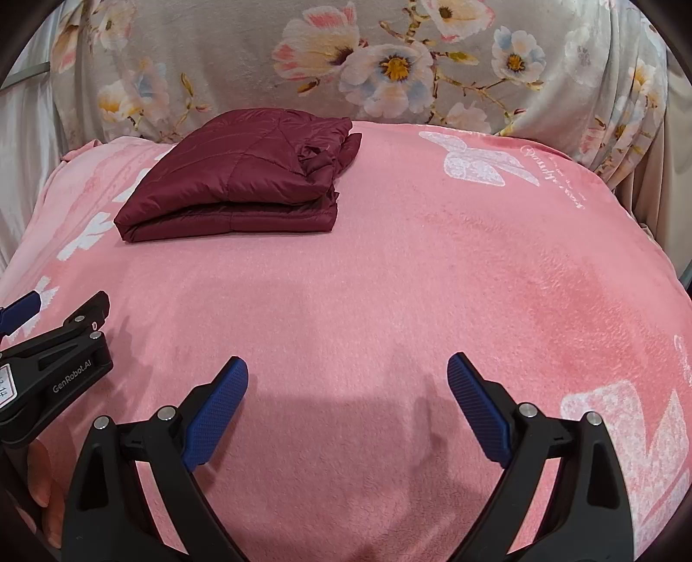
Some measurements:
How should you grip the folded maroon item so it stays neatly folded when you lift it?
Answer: Hold all its layers together, gently.
the pink blanket located at 433,281 vs point 250,375, which is further away
Answer: The pink blanket located at 433,281 lies farther out.
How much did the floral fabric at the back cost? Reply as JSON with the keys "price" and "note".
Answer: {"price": null, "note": "can't tell the price from the photo"}
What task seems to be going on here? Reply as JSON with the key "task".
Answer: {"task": "folding or handling a quilted maroon item on a bed-like surface"}
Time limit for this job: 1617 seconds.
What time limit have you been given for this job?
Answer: 1617 seconds
